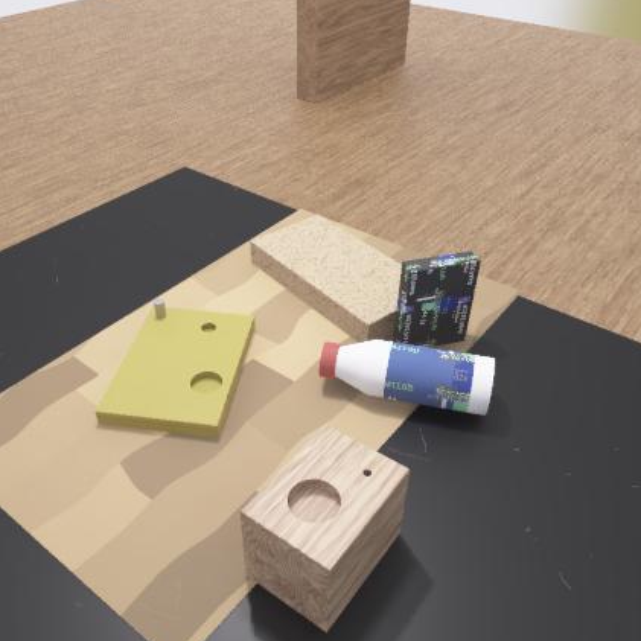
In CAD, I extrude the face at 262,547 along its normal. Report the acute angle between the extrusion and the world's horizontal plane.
about 0 deg
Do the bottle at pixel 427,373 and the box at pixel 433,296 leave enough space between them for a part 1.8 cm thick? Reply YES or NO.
YES
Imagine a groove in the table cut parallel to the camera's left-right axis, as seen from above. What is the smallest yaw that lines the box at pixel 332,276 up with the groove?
about 50 deg
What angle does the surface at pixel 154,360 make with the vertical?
about 90 deg
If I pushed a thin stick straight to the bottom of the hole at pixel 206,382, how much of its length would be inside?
about 0.8 cm
